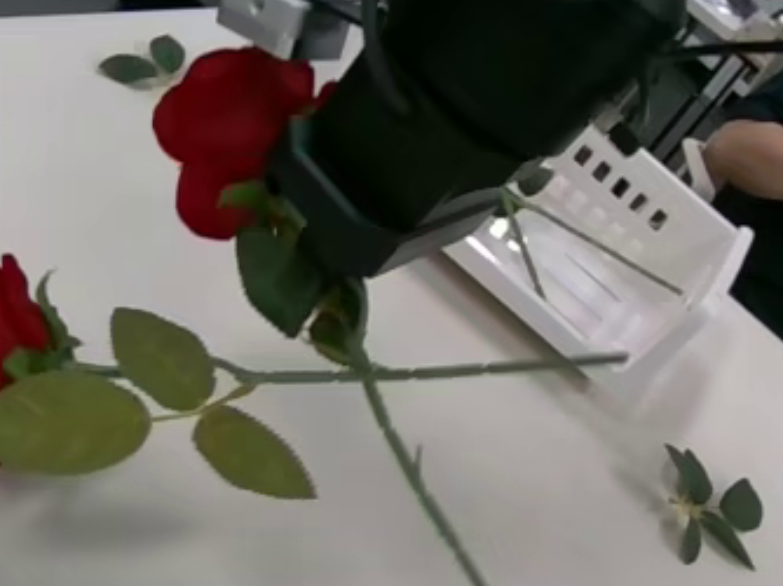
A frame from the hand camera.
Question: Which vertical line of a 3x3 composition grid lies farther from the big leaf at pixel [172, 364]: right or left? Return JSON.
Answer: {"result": "right"}

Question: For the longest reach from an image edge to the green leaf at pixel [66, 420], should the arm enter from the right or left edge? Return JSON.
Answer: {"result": "right"}

